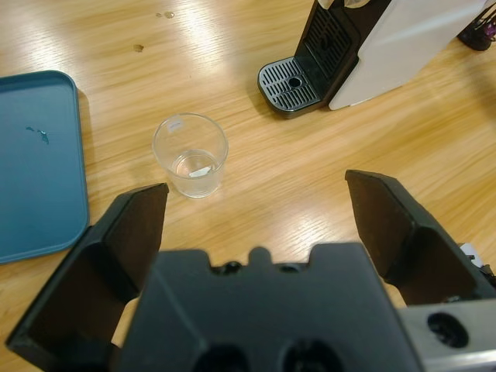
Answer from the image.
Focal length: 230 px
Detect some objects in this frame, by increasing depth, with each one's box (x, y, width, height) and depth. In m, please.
white coffee machine: [258, 0, 238, 118], 0.266 m
blue tray: [0, 71, 88, 192], 0.266 m
clear glass cup: [153, 112, 76, 86], 0.305 m

